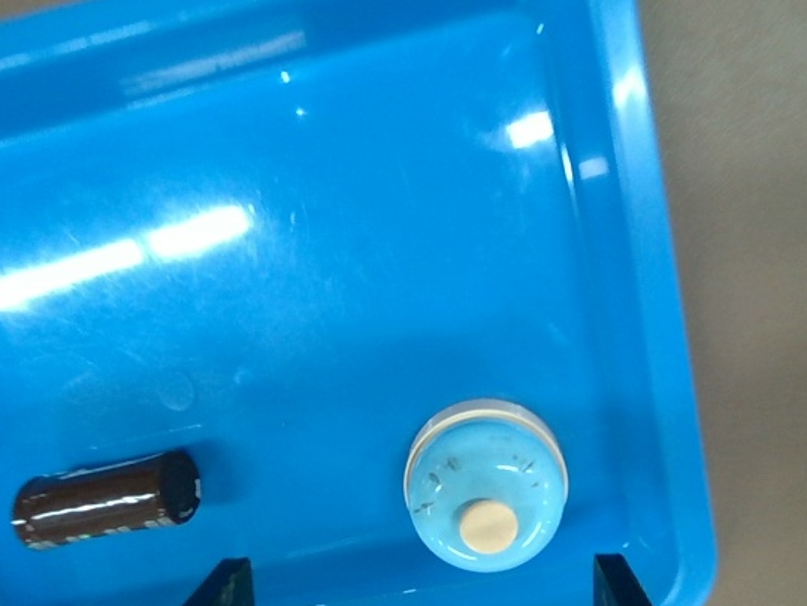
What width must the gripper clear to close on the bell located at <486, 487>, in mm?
61
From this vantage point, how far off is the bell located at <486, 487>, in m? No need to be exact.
0.20
